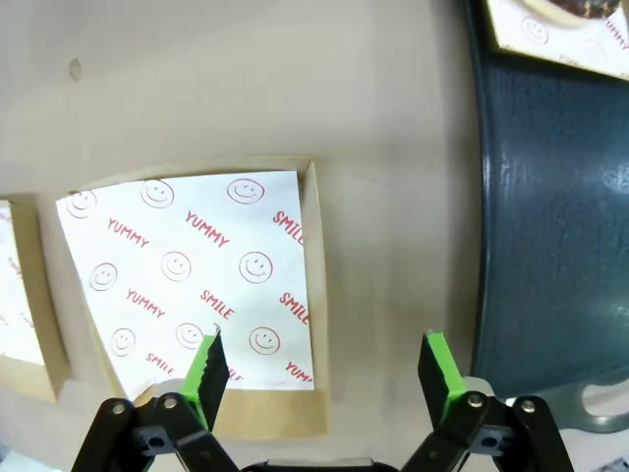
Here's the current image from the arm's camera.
Measured from the camera, pixel (x=199, y=386) is 10 cm away.
Pixel (x=333, y=230) lies at roughly 18 cm from the camera.
Pixel (x=322, y=29) appears at a camera distance of 16 cm.
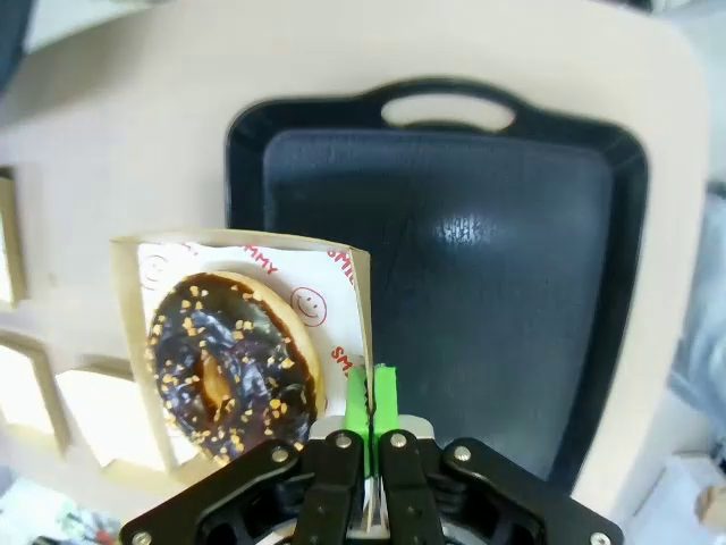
Measured from the camera, pixel (x=369, y=237) is 28 cm away.
Pixel (x=238, y=393) lies at roughly 15 cm from the camera.
Pixel (x=427, y=260) appears at a camera distance of 28 cm.
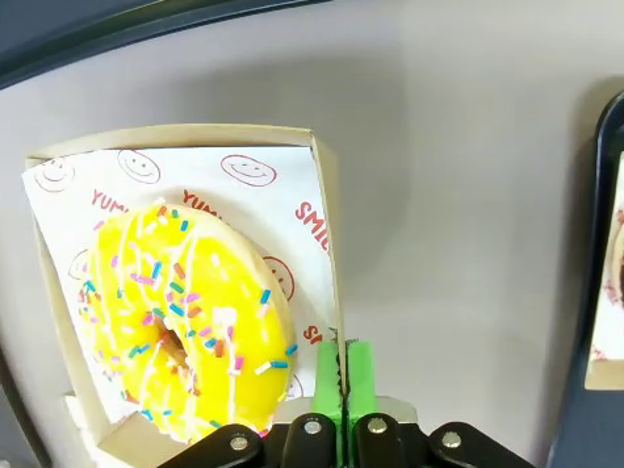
Measured from the camera, pixel (x=258, y=347) is 15 cm away.
Pixel (x=472, y=249) lies at roughly 27 cm from the camera.
Pixel (x=54, y=409) appears at a camera distance of 40 cm.
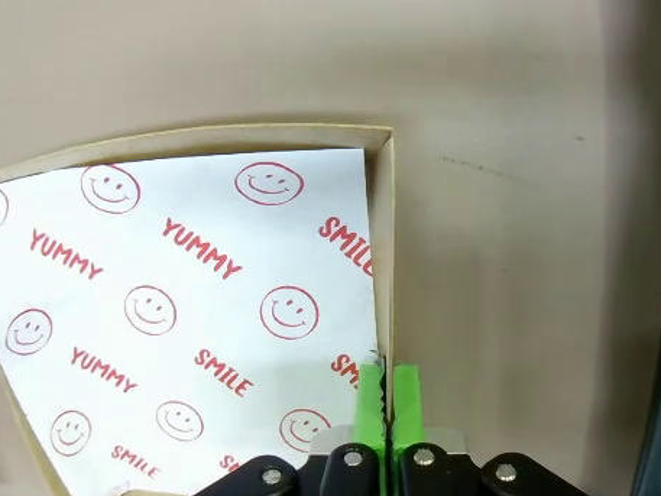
Measured from the camera, pixel (x=389, y=204) is 14 cm away.
Pixel (x=572, y=161) lies at roughly 13 cm from the camera.
Pixel (x=473, y=200) appears at a camera distance of 14 cm.
